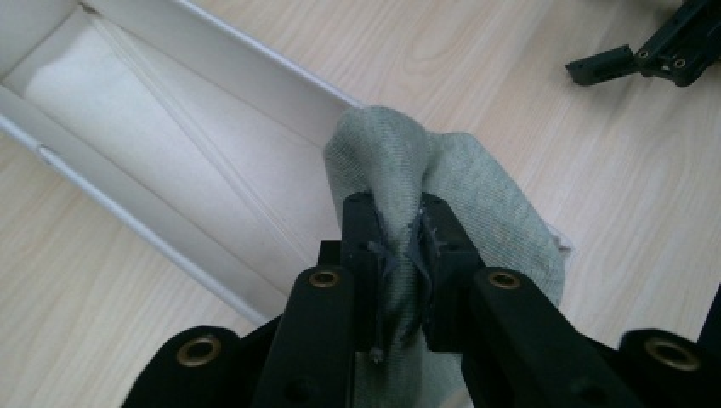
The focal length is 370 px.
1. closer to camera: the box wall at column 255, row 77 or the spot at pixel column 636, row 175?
the box wall at column 255, row 77
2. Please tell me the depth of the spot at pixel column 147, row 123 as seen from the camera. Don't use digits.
twenty-eight centimetres
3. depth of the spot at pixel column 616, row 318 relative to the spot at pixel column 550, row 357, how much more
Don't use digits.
nineteen centimetres
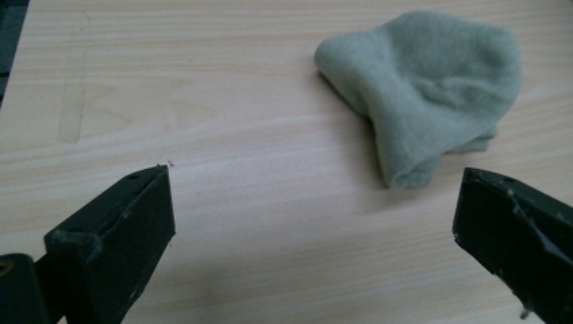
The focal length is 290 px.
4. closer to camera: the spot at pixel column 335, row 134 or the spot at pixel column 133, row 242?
the spot at pixel column 133, row 242
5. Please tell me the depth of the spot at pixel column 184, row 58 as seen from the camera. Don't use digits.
sixteen centimetres
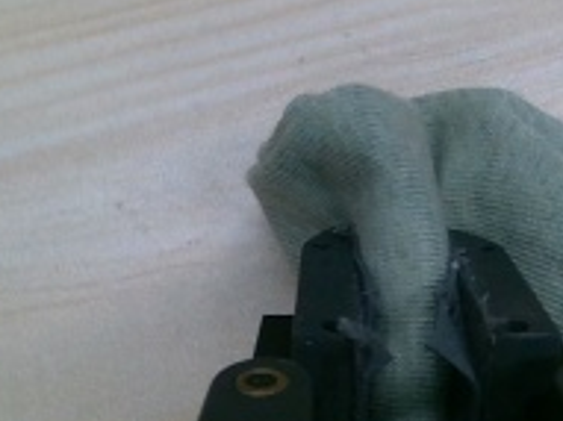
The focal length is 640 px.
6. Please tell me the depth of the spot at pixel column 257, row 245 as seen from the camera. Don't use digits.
twelve centimetres
